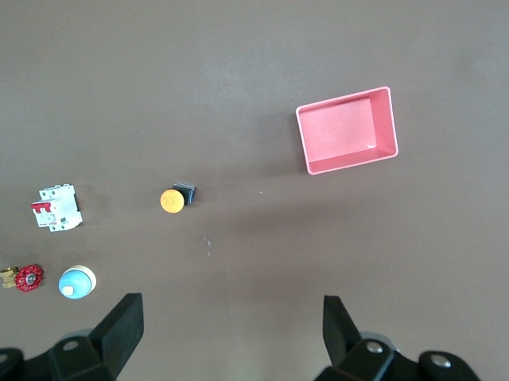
Operator: Which way must the box at (347, 129) move to reach the button, left or right?
(A) left
(B) right
Robot: (A) left
Operator: Picture-wise, does getting the button to the box at (347, 129) require moving it down or up?
(A) up
(B) down
Robot: (A) up
Operator: Is the box at (347, 129) wider than what fits between fingers that open to 6.1 cm?
(A) No
(B) Yes
Robot: (B) Yes
